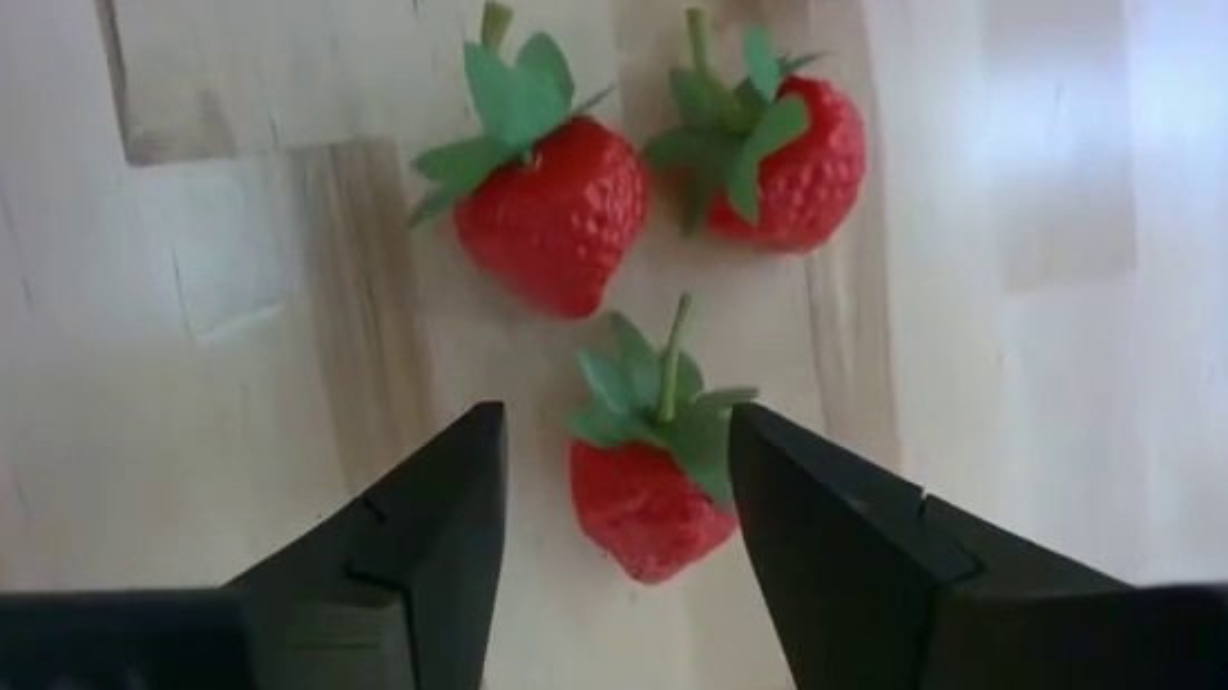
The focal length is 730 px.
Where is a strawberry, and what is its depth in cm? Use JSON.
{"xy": [637, 478], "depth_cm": 12.7}
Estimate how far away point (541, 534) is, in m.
0.15
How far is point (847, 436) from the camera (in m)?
0.16
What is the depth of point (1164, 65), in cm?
17.8
